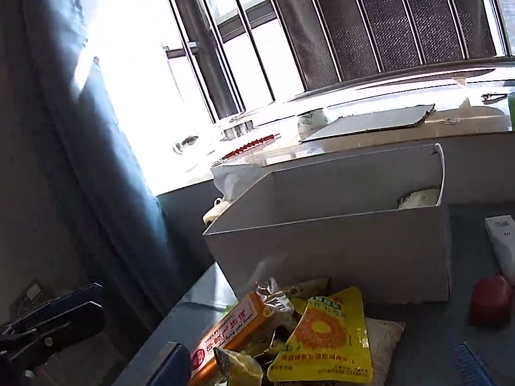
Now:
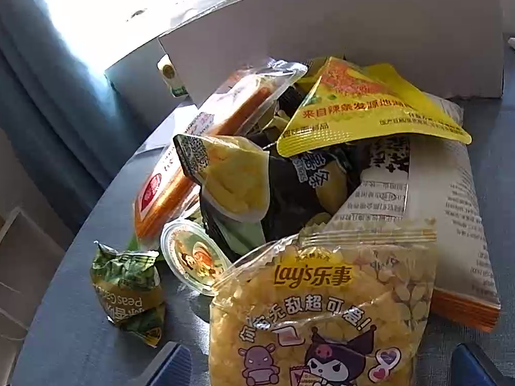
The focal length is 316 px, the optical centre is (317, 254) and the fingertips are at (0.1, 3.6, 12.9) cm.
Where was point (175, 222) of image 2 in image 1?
out of view
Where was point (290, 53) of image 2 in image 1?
[295, 271]
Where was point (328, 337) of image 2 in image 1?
out of view
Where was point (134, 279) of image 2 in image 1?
out of view
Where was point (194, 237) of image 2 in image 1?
out of view
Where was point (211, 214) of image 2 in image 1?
out of view
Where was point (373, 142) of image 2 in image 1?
[313, 381]
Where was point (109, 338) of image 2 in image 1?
out of view
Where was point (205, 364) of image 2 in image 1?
out of view
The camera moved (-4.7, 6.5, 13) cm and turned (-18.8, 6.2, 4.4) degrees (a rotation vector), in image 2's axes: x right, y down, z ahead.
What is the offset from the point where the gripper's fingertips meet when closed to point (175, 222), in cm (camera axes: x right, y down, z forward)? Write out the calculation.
Same point in image 1: out of view, so can't triangulate
Depth by eye ≈ 14.7 cm
Right of the camera ≈ -7.2 cm
Down from the camera ≈ -1.6 cm
From the fingertips = (right, down, depth) − fingertips = (-7.2, -1.6, 14.7) − (0.1, 3.6, 12.9) = (-7.3, -5.2, 1.8) cm
Between the fingers? no
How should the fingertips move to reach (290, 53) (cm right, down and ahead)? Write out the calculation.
Same point in image 1: (295, 271)
Lens distortion: too large to triangulate
Depth by eye ≈ 21.4 cm
Right of the camera ≈ -2.2 cm
Down from the camera ≈ -16.1 cm
From the fingertips = (right, down, depth) − fingertips = (-2.2, -16.1, 21.4) − (0.1, 3.6, 12.9) = (-2.3, -19.7, 8.5) cm
Between the fingers? no
